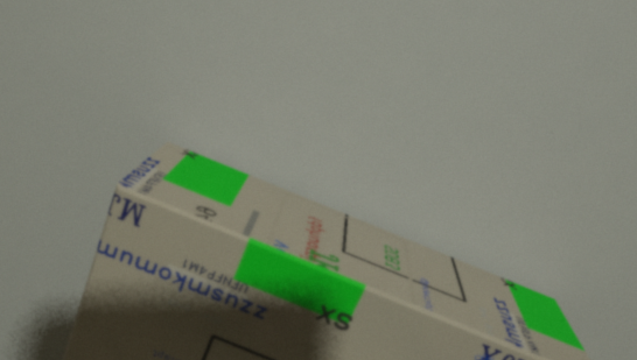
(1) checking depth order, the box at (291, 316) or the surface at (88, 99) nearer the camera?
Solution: the box at (291, 316)
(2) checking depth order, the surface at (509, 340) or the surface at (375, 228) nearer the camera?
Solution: the surface at (509, 340)
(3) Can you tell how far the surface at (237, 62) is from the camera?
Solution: 0.165 metres
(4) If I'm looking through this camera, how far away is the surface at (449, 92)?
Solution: 0.163 metres
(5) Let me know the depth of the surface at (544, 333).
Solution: 0.154 metres
